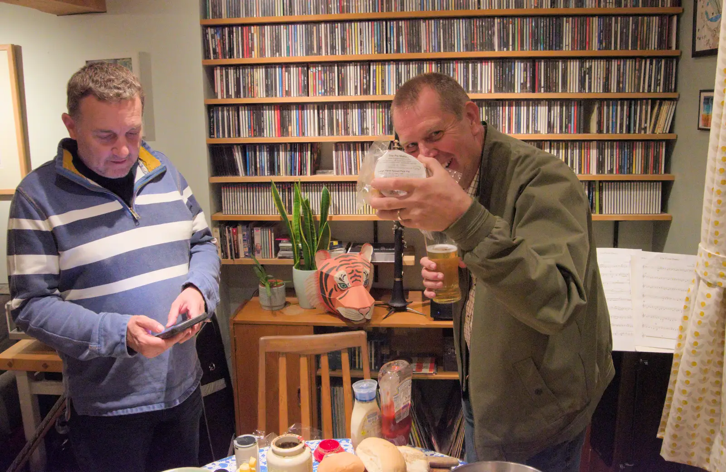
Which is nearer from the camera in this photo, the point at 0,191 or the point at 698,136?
the point at 698,136

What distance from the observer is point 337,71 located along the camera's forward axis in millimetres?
3043

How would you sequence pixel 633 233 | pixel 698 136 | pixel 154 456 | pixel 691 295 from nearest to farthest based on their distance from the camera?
1. pixel 691 295
2. pixel 154 456
3. pixel 698 136
4. pixel 633 233

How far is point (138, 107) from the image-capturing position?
167 cm

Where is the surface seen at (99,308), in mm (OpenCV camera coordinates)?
(-788, 218, 1616)

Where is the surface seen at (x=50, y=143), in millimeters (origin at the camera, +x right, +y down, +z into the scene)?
(-1867, -554, 3229)

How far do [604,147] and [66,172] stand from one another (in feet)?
8.72

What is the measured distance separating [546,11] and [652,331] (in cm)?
170

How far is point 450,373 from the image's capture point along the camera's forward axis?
9.55 feet

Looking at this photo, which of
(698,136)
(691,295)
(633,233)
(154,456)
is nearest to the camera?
(691,295)

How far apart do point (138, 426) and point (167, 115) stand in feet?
6.41

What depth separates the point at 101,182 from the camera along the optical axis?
1.68 m

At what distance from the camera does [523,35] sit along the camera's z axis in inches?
115

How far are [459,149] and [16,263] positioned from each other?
127 centimetres

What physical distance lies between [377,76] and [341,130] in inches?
14.2

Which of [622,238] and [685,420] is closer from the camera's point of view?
[685,420]

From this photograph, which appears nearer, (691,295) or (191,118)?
(691,295)

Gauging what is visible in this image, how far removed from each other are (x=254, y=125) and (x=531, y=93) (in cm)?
156

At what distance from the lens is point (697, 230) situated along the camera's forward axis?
2.76 meters

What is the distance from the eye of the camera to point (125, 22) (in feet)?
9.95

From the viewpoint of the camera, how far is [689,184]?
284cm

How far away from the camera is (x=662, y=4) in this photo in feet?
9.41

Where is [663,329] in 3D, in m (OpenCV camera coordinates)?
(1.31, 0.41, 2.35)
